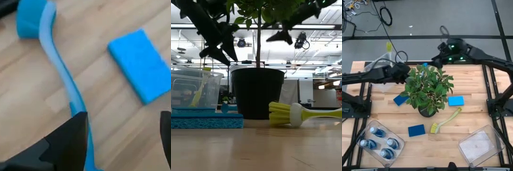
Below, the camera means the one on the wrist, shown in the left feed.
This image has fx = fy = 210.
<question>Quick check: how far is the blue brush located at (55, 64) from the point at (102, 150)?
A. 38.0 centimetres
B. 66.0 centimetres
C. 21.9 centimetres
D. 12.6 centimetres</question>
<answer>D. 12.6 centimetres</answer>
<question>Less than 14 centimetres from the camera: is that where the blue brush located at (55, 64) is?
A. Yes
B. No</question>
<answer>B. No</answer>
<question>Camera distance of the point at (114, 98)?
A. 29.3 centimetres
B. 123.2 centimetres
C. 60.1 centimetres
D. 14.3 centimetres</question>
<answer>A. 29.3 centimetres</answer>
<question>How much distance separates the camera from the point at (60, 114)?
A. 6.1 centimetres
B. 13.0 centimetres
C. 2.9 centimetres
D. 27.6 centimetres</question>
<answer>D. 27.6 centimetres</answer>
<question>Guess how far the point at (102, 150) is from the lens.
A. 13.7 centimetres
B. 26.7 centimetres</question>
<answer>B. 26.7 centimetres</answer>
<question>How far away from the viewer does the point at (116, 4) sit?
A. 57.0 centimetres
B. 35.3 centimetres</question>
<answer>B. 35.3 centimetres</answer>
